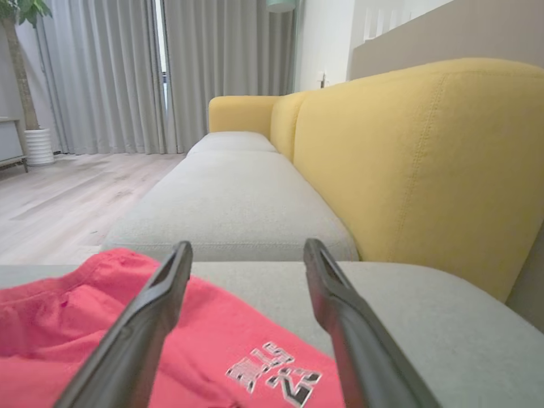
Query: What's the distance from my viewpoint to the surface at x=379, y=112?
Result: about 611 mm
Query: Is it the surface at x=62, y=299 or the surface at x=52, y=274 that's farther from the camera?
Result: the surface at x=52, y=274
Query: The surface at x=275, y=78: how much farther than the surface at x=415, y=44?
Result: about 2330 mm
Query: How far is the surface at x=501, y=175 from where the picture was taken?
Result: about 503 mm
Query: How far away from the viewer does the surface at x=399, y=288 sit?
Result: about 381 mm
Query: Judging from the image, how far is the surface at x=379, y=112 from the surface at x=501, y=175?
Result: about 243 mm
